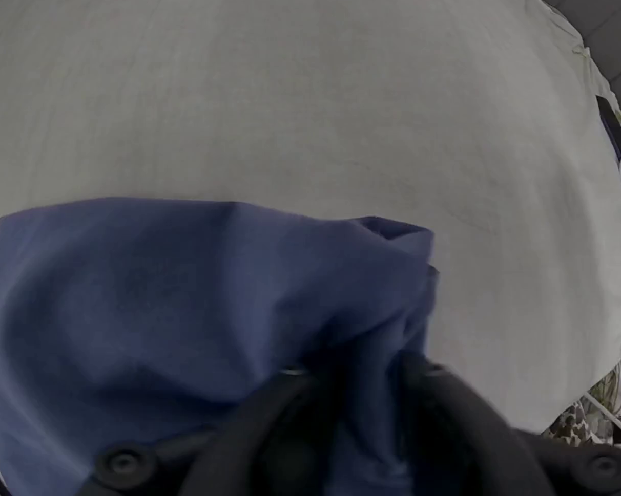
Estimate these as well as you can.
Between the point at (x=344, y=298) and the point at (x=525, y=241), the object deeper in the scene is the point at (x=525, y=241).
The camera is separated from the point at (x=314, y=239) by 12 cm.
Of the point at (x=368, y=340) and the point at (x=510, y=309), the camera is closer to the point at (x=368, y=340).
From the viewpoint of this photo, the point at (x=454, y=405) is 7 cm away.
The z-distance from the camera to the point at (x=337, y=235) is 12 cm.
